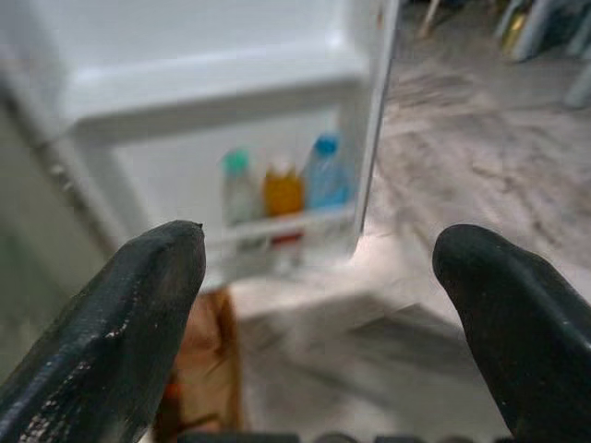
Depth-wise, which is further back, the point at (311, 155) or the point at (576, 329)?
The point at (311, 155).
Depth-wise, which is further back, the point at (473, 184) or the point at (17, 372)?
The point at (473, 184).
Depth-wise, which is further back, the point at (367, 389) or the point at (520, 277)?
The point at (367, 389).
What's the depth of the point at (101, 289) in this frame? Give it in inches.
Approx. 2.4 inches.
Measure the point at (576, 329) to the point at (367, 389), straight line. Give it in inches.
Approx. 34.1 inches.
